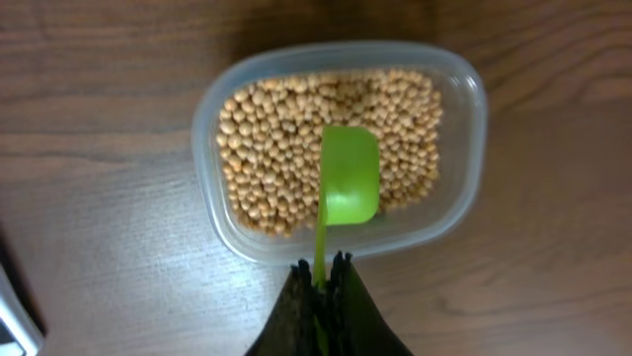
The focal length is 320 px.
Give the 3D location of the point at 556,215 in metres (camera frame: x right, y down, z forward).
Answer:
(0.245, 0.039, 0.319)

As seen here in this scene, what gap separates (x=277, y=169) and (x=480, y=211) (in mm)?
211

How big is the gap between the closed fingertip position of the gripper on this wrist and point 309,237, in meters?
0.10

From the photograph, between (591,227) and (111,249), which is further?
(591,227)

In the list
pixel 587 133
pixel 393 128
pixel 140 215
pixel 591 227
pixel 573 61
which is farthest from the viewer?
pixel 591 227

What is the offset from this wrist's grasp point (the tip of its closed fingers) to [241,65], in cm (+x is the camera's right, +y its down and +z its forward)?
(-3.3, -8.6, 5.4)

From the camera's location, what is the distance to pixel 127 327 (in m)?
0.26

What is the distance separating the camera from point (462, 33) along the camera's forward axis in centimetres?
23.7

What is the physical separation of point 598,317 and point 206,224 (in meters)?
0.48

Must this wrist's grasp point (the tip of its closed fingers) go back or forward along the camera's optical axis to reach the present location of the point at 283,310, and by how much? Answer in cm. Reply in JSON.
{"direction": "back", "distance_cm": 2.2}

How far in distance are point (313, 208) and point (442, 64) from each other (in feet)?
0.36

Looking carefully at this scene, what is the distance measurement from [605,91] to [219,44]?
328 millimetres

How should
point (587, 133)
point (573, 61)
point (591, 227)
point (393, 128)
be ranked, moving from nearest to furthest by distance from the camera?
1. point (393, 128)
2. point (573, 61)
3. point (587, 133)
4. point (591, 227)

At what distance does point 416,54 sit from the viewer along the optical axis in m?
0.17

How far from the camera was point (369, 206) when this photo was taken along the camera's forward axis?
123 mm

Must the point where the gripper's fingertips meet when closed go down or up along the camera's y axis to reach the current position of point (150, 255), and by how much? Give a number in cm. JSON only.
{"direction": "down", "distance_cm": 2.6}

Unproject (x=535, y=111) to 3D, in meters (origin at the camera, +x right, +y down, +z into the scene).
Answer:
(0.192, -0.056, 0.273)

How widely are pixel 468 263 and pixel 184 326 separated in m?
0.27

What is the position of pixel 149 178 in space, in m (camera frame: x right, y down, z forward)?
(-0.116, 0.002, 0.227)

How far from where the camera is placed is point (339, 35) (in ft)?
0.72

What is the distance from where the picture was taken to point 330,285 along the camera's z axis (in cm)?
8.2

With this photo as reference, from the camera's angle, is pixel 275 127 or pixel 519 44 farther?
pixel 519 44

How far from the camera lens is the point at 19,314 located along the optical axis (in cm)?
22.5

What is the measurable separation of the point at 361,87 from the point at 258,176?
7.9 cm

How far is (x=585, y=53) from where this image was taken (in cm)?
26.5

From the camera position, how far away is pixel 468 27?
0.24m

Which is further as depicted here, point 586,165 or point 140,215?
point 586,165
